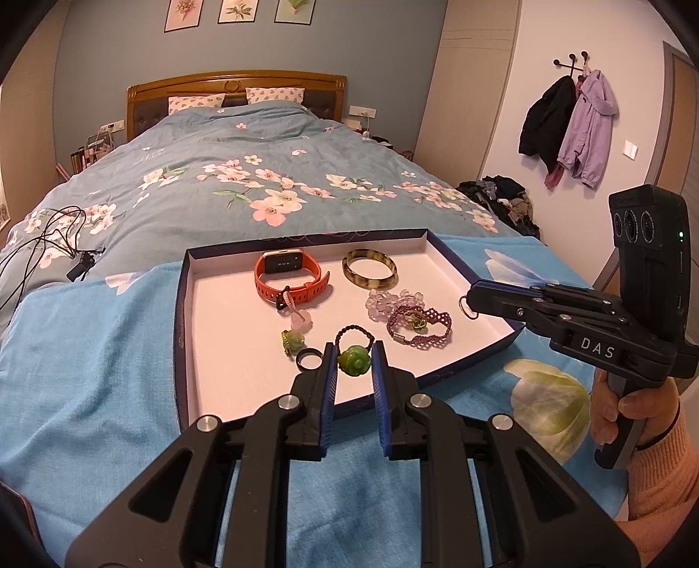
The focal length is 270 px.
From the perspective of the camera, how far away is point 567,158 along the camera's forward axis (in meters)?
1.012

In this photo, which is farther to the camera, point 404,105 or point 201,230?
point 404,105

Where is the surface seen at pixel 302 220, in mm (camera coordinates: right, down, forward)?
(-95, -116, 495)

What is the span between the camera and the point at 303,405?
79 millimetres

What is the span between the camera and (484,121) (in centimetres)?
161.9

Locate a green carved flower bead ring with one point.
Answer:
(353, 358)

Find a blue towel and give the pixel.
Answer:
(88, 349)

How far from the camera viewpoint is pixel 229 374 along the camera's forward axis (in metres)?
0.177

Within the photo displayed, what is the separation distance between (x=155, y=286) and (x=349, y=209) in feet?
1.464

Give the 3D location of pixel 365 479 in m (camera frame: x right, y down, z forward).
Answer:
(0.008, 0.125, 0.136)

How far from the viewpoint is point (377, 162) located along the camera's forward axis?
3.467 ft

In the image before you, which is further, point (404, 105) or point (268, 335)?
point (404, 105)

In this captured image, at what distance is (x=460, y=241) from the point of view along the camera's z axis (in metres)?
0.394

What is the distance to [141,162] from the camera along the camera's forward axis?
0.688m

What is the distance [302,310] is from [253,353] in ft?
0.183

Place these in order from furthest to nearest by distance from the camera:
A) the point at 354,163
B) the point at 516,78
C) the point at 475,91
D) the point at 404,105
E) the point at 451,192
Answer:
the point at 404,105, the point at 475,91, the point at 516,78, the point at 354,163, the point at 451,192

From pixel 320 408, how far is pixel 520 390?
0.714 feet

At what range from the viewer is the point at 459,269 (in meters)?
0.306

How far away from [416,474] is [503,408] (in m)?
0.101

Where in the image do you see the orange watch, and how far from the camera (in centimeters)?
(290,277), 27.0 centimeters
